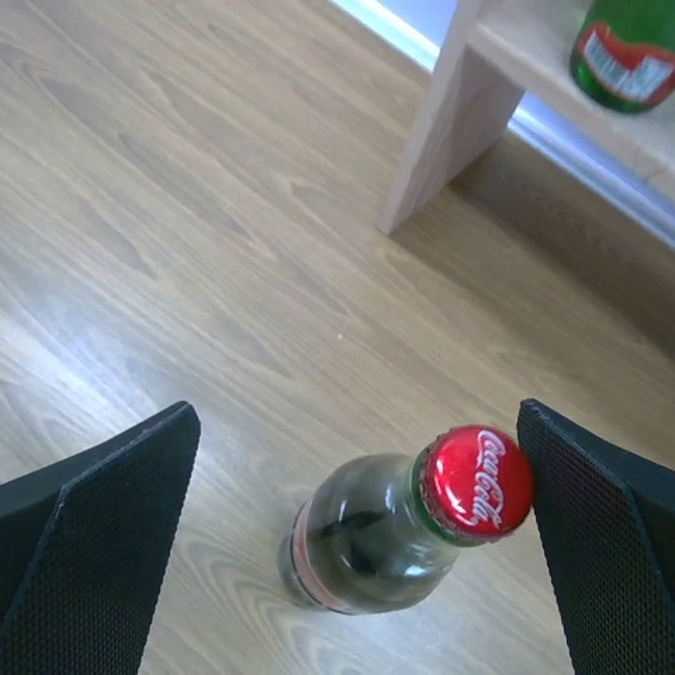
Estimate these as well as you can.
- distance, fingertips to the red cap (mm): 41
- distance, fingertips to the red label at 643,73 (mm): 248
- estimated depth of the bottle at 383,528 (mm): 181
